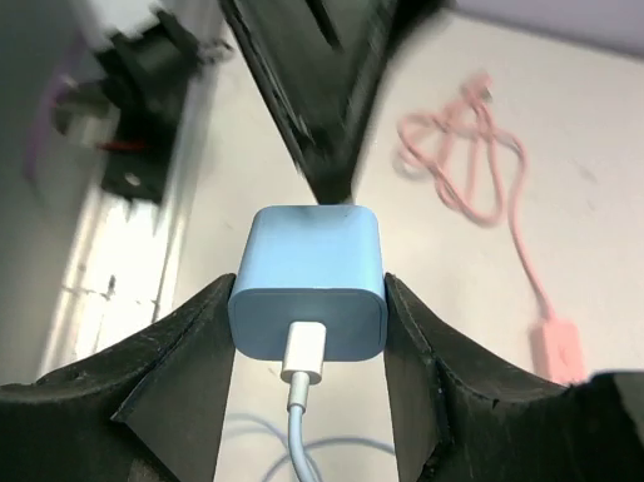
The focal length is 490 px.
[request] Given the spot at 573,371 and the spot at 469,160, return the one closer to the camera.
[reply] spot at 573,371
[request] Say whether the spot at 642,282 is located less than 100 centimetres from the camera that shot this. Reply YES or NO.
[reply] YES
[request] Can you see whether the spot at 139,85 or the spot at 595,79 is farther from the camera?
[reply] spot at 595,79
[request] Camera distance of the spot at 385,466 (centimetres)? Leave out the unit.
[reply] 48.8
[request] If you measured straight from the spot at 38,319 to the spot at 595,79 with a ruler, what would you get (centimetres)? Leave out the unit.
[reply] 82.6
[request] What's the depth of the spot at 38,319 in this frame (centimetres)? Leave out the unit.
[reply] 46.9
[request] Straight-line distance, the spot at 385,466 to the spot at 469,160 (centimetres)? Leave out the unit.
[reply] 38.6
